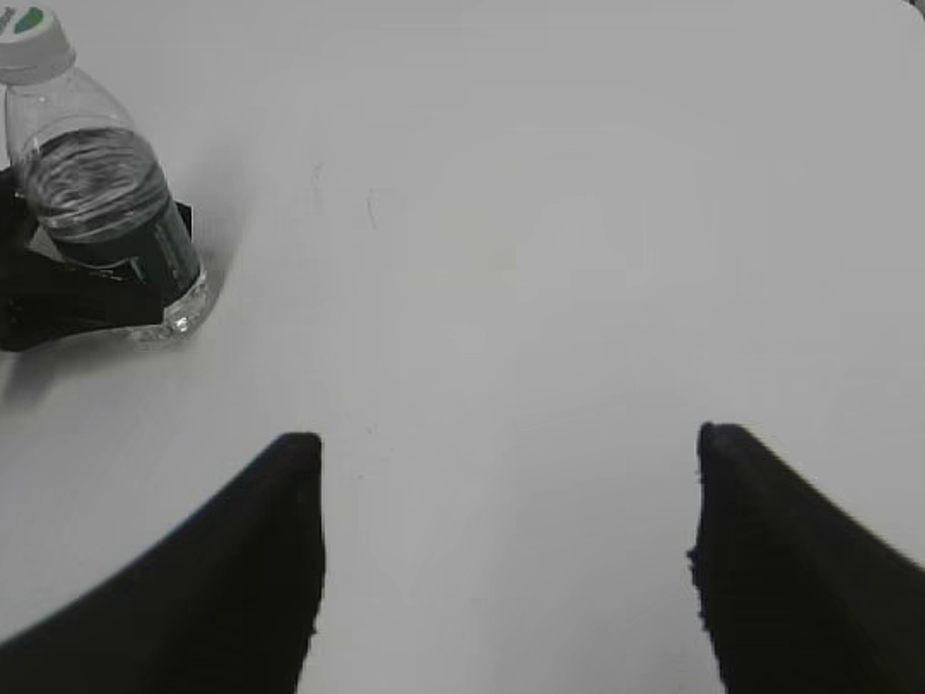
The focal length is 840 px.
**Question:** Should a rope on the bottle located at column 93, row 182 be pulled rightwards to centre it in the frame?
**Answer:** yes

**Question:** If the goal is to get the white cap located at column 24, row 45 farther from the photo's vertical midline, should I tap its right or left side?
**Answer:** right

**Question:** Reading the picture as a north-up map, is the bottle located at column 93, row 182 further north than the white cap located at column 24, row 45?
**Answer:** no

